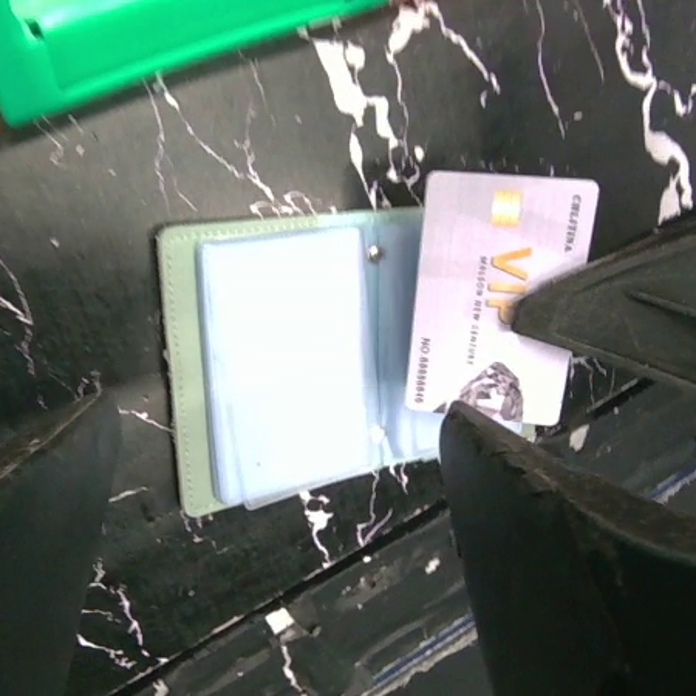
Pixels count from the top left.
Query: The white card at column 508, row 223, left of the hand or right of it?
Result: Easy: right.
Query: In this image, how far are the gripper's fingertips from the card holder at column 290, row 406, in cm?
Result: Close to 9.6 centimeters.
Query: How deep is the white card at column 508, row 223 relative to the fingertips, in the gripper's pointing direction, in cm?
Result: Still 8.4 centimeters.
